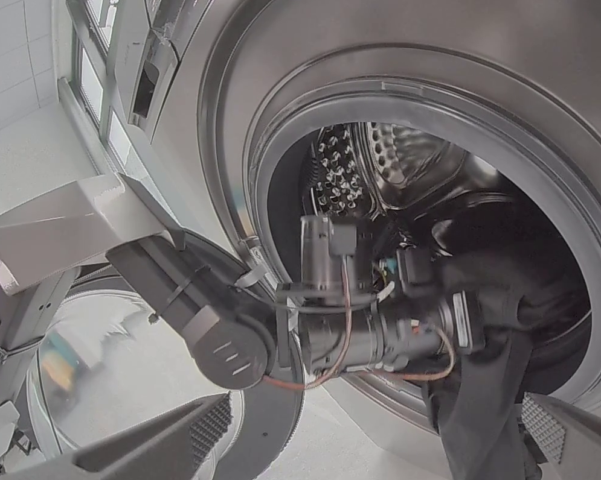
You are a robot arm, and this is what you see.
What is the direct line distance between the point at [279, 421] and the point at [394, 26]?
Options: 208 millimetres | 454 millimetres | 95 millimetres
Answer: 454 millimetres
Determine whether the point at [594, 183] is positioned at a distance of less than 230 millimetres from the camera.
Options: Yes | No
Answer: Yes
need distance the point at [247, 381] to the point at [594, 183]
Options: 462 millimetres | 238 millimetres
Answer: 238 millimetres
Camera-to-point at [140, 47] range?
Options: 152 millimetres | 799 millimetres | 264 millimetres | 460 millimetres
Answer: 264 millimetres
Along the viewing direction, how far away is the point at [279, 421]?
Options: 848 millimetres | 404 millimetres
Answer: 404 millimetres
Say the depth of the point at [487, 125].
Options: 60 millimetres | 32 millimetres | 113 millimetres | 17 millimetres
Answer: 113 millimetres
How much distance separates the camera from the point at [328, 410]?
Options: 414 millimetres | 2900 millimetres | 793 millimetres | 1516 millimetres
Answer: 793 millimetres
